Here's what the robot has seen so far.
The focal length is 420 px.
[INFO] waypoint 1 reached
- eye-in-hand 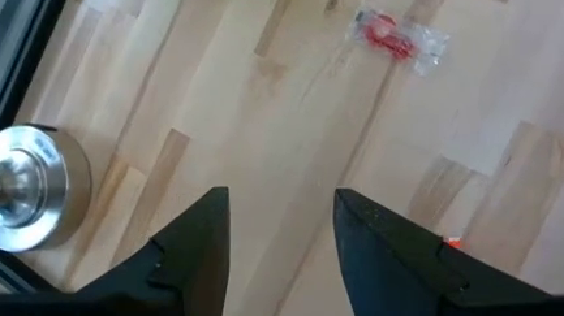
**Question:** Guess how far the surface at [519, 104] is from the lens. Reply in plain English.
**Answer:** In camera coordinates, the surface at [519, 104] has a depth of 33.0 cm.

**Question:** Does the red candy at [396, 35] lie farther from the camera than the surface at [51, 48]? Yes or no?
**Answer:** no

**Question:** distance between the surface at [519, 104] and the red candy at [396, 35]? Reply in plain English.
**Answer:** The straight-line distance between the surface at [519, 104] and the red candy at [396, 35] is 10.6 cm.

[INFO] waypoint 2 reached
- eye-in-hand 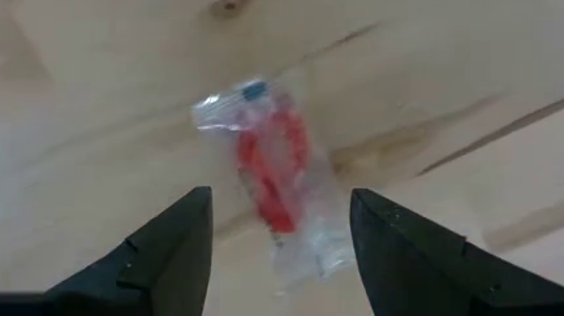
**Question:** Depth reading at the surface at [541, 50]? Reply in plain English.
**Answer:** The surface at [541, 50] has a depth from the camera of 14.7 cm.

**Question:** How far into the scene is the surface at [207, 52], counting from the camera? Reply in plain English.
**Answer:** The scene depth at the surface at [207, 52] is 14.2 cm.

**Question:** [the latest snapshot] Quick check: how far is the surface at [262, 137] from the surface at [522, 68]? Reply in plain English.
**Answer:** The actual distance between the surface at [262, 137] and the surface at [522, 68] is close to 9.2 cm.

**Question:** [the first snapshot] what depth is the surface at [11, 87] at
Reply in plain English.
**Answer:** Measured from the camera, the surface at [11, 87] is 43.0 cm away.

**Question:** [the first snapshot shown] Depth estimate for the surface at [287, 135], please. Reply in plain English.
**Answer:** The surface at [287, 135] appears at a camera distance of 37.2 cm.

